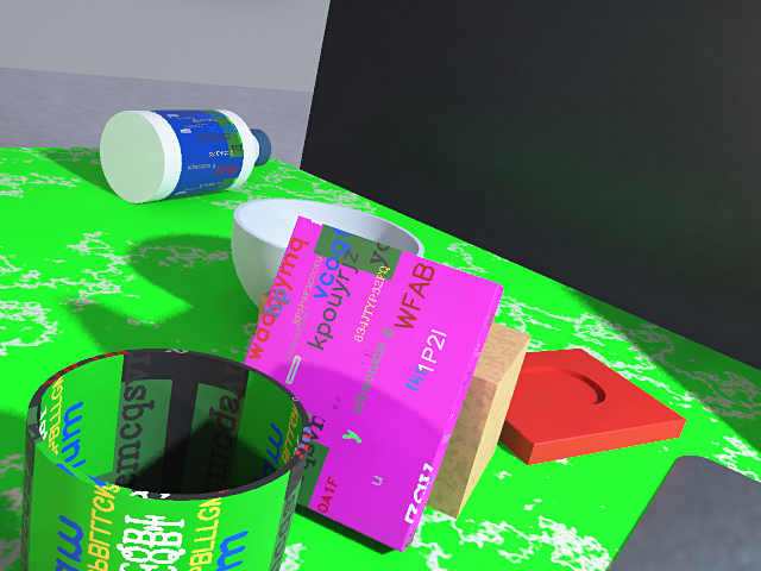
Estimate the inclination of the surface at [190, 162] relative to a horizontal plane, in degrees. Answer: 83 degrees
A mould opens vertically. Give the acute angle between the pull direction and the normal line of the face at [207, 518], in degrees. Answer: 90 degrees
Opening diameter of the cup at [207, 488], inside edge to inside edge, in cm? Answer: 6.1 cm
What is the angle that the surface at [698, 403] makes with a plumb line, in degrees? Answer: 90 degrees
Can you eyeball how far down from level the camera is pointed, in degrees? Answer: 20 degrees
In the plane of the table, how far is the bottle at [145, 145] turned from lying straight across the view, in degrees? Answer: 60 degrees
